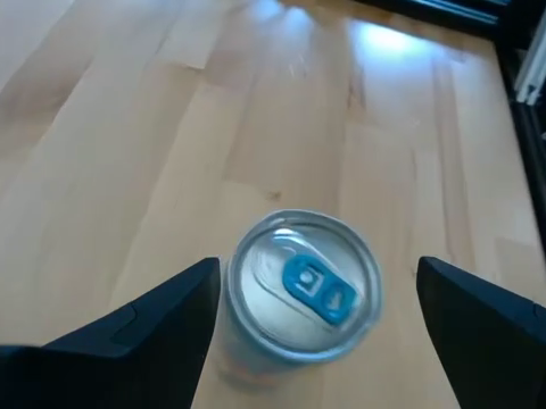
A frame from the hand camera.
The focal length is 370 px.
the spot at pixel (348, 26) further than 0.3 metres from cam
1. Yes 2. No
1
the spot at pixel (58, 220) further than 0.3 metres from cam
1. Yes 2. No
2
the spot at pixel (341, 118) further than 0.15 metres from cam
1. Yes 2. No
1
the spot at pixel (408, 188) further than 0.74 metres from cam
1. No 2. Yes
1
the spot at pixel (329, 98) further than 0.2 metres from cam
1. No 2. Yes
2
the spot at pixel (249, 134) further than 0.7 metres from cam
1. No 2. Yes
1
